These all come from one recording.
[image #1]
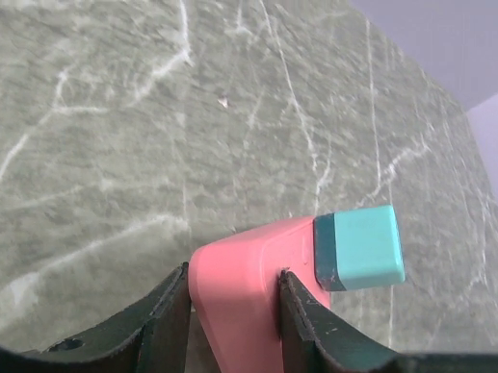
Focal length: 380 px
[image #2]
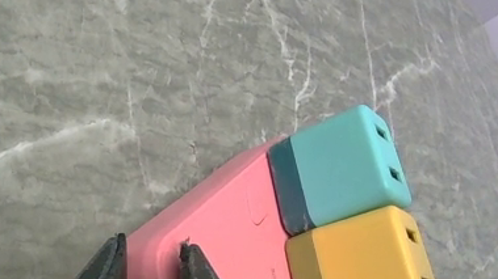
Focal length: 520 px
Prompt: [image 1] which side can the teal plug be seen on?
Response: Right

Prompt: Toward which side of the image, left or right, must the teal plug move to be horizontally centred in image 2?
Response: Left

